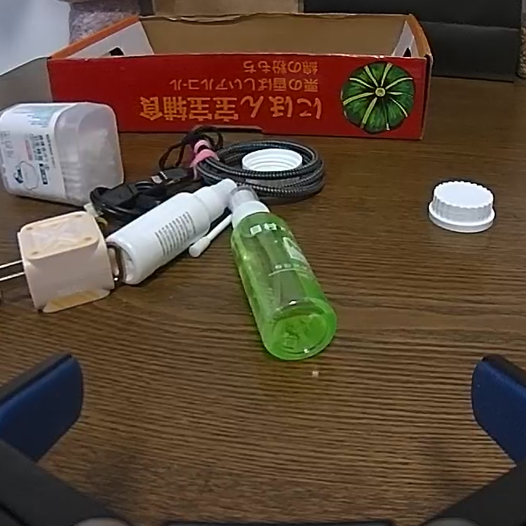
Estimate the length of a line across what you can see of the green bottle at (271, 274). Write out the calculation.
Physical size ≈ 3.1 cm
Opposite edges: (243, 289), (306, 258)
Size in the image = √((306 - 243)² + (289 - 258)²) = 70 px
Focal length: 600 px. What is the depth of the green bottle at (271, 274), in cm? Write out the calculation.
Depth = focal length · physical size / size in the image = 600 · 3.1 / 70 = 26.6 cm
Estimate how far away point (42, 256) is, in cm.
27.0
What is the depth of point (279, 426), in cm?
21.9
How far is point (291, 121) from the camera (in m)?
0.489
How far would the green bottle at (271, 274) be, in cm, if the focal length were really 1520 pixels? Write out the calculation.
Depth = focal length · physical size / size in the image = 1520 · 3.1 / 70 = 67.3 cm
